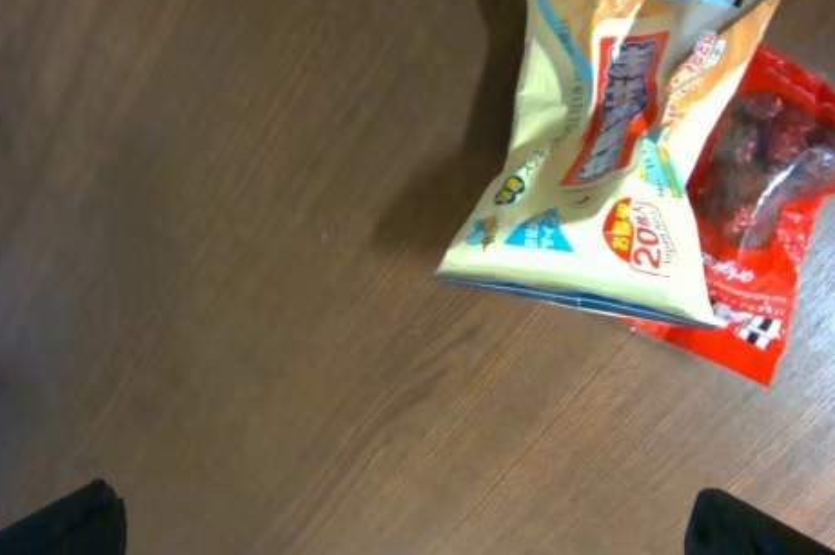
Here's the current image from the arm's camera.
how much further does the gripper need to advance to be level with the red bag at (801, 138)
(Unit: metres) 0.228
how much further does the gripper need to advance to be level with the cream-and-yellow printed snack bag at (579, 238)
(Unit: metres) 0.191
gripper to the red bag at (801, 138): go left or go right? right
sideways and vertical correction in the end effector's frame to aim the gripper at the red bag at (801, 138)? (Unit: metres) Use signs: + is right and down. +0.197, -0.024
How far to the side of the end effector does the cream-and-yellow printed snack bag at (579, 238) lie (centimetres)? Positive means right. +8.1
